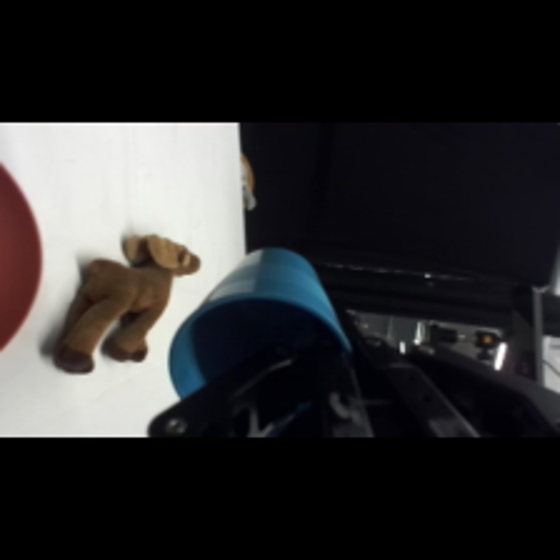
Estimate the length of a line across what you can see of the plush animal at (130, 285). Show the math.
Actual span ≈ 17.9 cm
Endpoints: (79, 370), (159, 237)
Span in the image = sqrt((159 - 79)^2 + (370 - 237)^2) = 155 px
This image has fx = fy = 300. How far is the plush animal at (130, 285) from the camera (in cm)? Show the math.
Depth = focal length * actual span / span in the image = 300 * 17.9 / 155 = 34.6 cm
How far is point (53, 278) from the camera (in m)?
0.303
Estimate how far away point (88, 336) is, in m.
0.305
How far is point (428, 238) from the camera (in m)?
1.107
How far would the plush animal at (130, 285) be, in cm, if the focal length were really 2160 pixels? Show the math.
Depth = focal length * actual span / span in the image = 2160 * 17.9 / 155 = 249.4 cm
